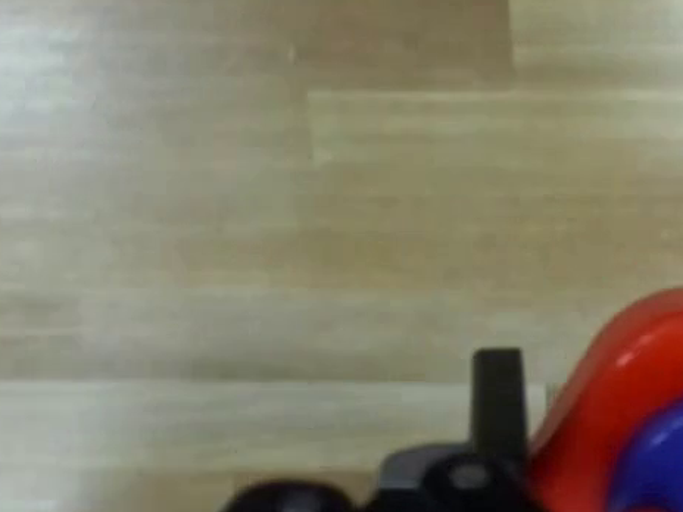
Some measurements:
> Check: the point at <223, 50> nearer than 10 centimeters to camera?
No
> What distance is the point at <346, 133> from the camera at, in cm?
I'd estimate 28.2 centimeters.
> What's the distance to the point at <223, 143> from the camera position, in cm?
Estimated at 29.1 centimeters.
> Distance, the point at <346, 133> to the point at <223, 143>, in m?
That's roughly 0.033 meters.
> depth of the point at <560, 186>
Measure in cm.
About 27.4 centimeters.
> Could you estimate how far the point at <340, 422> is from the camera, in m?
Approximately 0.307 meters.
